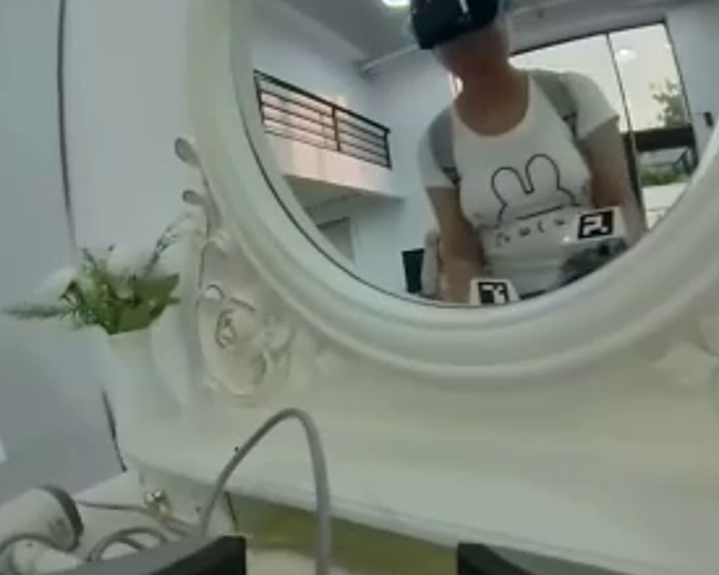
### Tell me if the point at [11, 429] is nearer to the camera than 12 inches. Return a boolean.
false

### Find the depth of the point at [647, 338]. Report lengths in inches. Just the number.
8.3

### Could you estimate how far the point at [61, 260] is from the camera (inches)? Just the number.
29.7

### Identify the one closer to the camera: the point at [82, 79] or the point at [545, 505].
point at [545, 505]

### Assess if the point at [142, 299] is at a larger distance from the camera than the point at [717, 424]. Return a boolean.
true

